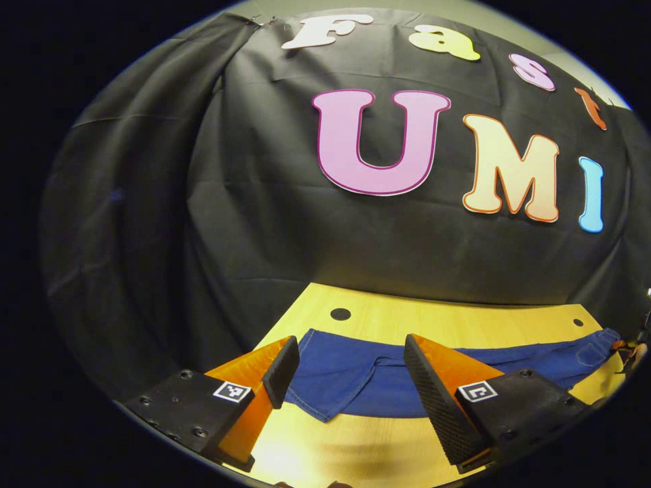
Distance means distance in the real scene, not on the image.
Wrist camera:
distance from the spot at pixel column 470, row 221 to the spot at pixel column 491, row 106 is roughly 40 cm
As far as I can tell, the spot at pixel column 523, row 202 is 40 cm from the camera.
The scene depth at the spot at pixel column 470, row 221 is 47 cm.
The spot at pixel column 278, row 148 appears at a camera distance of 54 cm.
